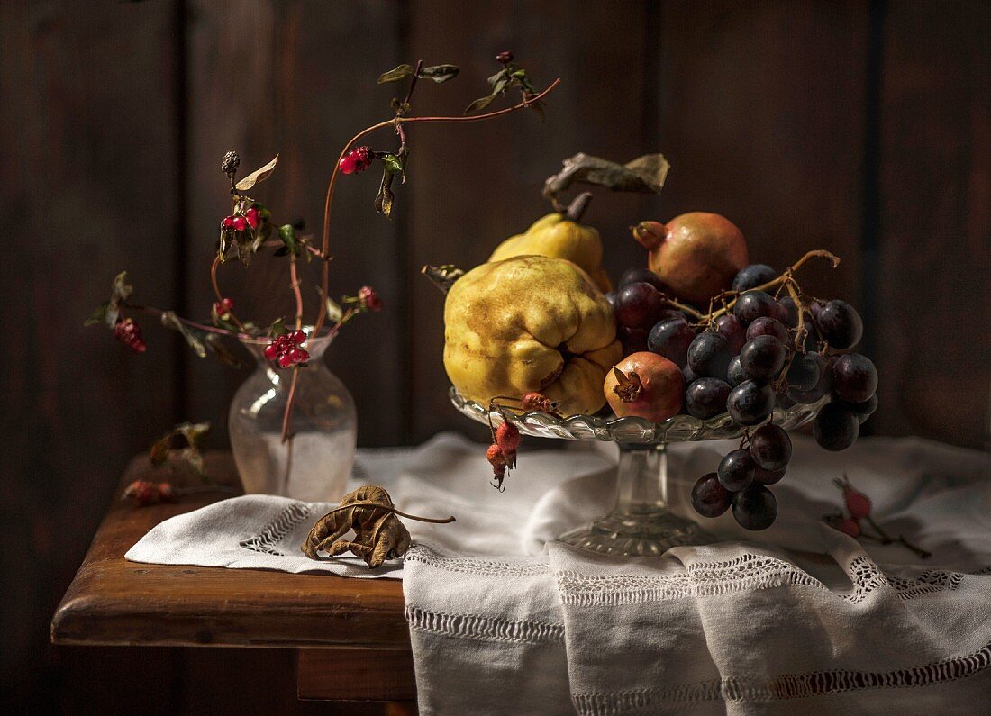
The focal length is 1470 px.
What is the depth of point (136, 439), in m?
1.08
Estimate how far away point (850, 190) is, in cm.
110.6
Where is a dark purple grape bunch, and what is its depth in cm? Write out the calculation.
Pixel: (755, 374)
Opposite edges: (646, 270), (826, 448)
Size in pixels = √((826 − 646)² + (448 − 270)²) = 253 px
Actual size ≈ 13.9 cm
Depth = focal length × actual size ÷ size in pixels = 1470 × 13.9 ÷ 253 = 80.8 cm
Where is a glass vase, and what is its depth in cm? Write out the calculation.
Pixel: (306, 430)
Opposite edges: (267, 339), (304, 500)
Size in pixels = √((304 − 267)² + (500 − 339)²) = 165 px
Actual size ≈ 10.3 cm
Depth = focal length × actual size ÷ size in pixels = 1470 × 10.3 ÷ 165 = 91.8 cm
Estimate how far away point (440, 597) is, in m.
0.77
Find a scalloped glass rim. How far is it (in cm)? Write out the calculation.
Pixel: (630, 425)
Opposite edges: (451, 401), (811, 419)
Size in pixels = √((811 − 451)² + (419 − 401)²) = 360 px
Actual size ≈ 19.4 cm
Depth = focal length × actual size ÷ size in pixels = 1470 × 19.4 ÷ 360 = 79.2 cm
